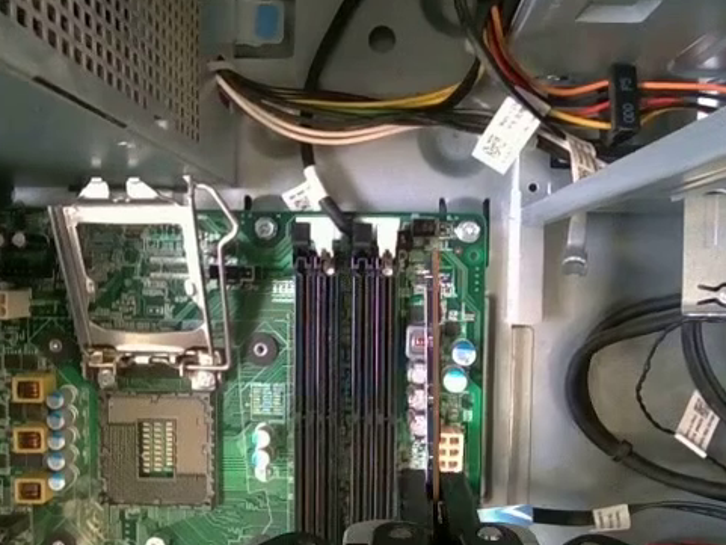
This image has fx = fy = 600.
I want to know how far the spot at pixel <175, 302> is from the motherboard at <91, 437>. My estimate is 0.059 m.
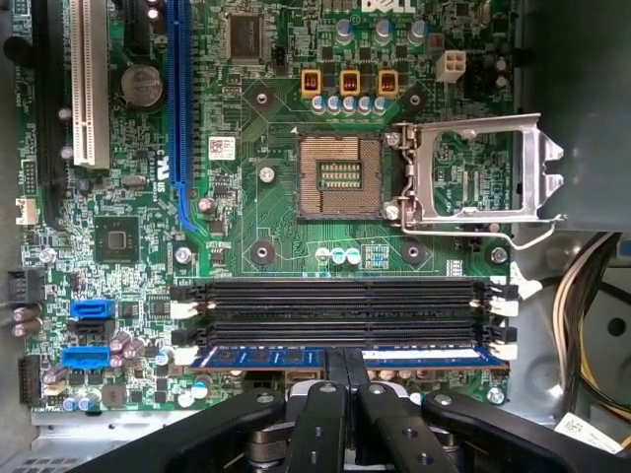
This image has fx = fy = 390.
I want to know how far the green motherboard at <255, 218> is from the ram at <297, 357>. My estimate is 0.069 m.
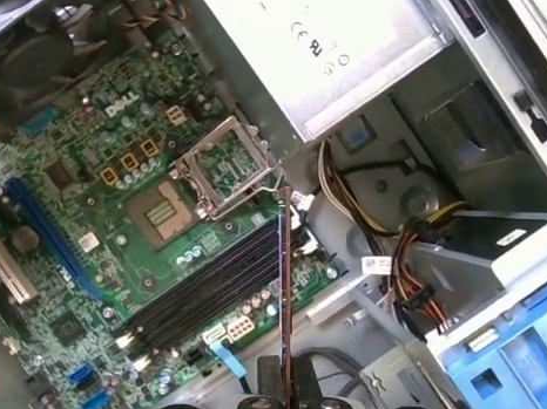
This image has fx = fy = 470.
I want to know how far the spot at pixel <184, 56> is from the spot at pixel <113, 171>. My estimate is 0.101 m.
